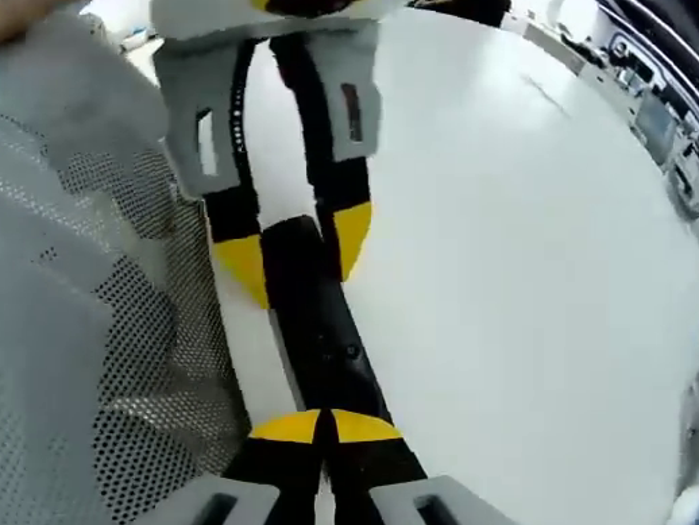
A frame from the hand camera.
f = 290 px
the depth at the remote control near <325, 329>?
12.9 cm.
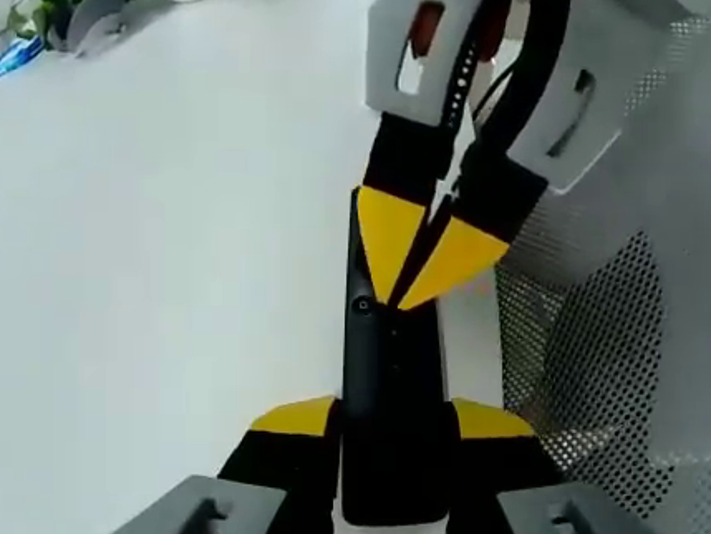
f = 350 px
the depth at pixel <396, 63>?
7.3 cm.
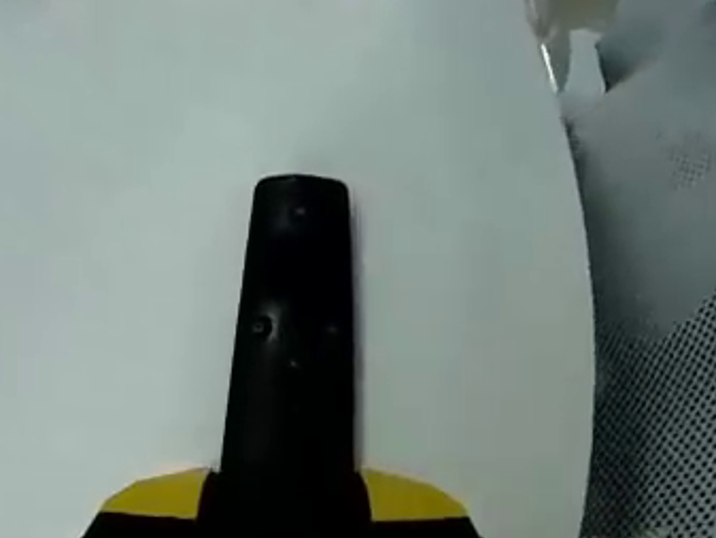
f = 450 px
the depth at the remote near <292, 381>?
11.9 cm.
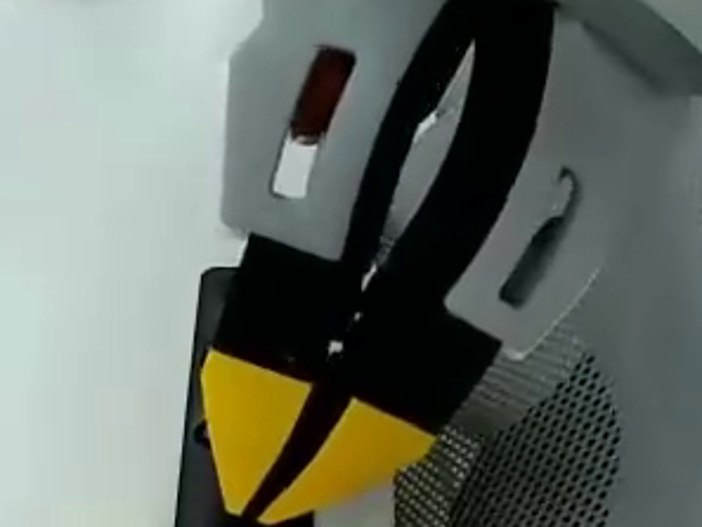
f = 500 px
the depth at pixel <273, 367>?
8.0 cm.
